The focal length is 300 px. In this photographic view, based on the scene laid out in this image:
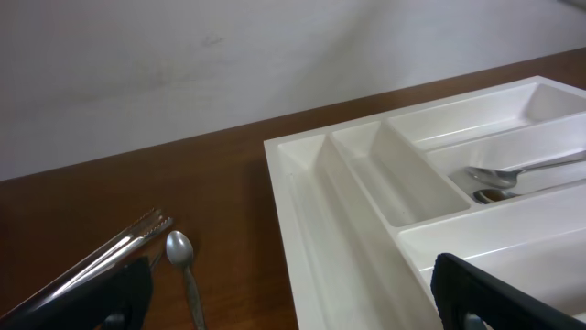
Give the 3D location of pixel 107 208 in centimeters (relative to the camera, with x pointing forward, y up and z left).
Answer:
(45.0, -6.5, 28.4)

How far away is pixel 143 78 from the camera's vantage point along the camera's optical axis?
550mm

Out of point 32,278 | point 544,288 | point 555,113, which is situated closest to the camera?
point 544,288

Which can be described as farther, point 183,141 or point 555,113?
point 183,141

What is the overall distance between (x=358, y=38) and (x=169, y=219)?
46.7cm

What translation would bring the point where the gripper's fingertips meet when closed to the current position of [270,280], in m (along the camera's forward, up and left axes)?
(0.198, -0.079, 0.022)

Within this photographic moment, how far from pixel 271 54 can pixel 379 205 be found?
1.192 feet

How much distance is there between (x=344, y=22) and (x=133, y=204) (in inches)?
19.03

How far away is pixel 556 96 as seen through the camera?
16.21 inches

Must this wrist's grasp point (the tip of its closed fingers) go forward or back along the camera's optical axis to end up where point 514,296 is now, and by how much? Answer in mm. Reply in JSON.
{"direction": "back", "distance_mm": 30}

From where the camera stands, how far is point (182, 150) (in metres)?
0.573

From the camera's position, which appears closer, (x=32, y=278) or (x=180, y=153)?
(x=32, y=278)

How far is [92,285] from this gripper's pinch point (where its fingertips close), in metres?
0.054

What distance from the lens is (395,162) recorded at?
387 mm

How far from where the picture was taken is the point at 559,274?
0.247m

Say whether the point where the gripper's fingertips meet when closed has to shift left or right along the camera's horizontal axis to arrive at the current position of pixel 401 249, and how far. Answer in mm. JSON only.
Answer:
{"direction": "right", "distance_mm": 86}

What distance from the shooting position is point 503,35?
61.4cm

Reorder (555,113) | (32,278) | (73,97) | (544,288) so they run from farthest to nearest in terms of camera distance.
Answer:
(73,97) → (555,113) → (32,278) → (544,288)

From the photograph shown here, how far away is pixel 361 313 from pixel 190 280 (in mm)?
173

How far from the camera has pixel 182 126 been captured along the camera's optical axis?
605 mm

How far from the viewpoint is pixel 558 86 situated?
1.371ft

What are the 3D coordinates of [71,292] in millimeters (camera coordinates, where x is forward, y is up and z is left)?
(68, -29, 51)

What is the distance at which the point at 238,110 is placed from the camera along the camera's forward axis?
23.92 inches

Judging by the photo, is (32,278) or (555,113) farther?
(555,113)

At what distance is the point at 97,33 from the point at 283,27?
1.054 ft

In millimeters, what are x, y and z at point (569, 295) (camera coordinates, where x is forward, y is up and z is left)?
(232, -102, -217)

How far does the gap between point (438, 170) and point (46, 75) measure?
0.651 meters
